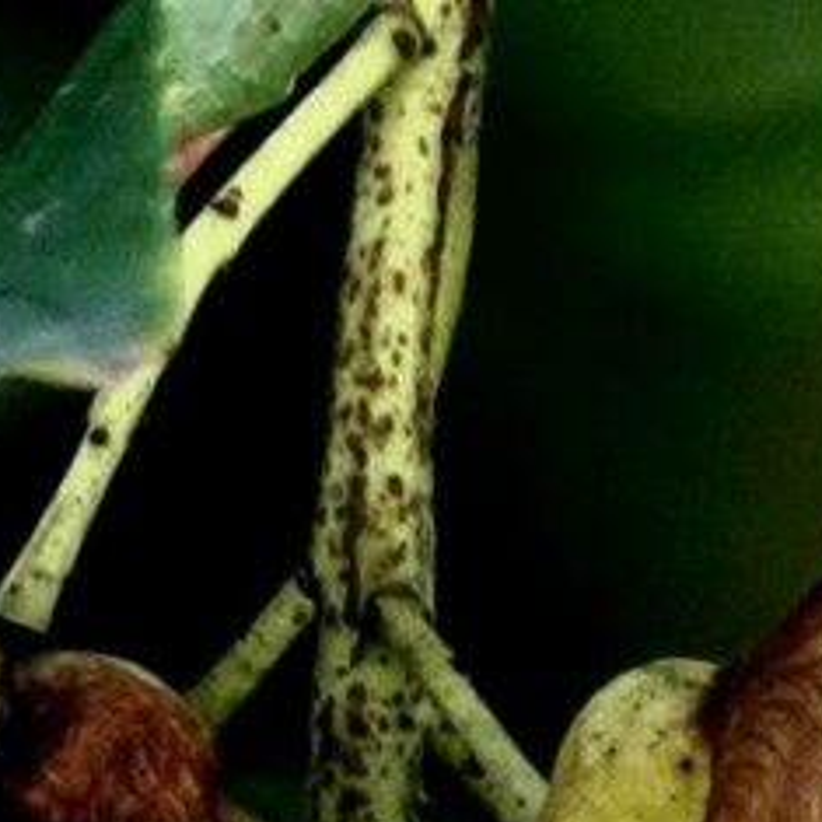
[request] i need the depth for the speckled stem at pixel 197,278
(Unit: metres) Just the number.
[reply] 0.207
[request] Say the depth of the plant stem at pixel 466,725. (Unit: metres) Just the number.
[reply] 0.205
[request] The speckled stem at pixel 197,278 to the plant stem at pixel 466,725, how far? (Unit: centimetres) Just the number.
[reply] 1.5
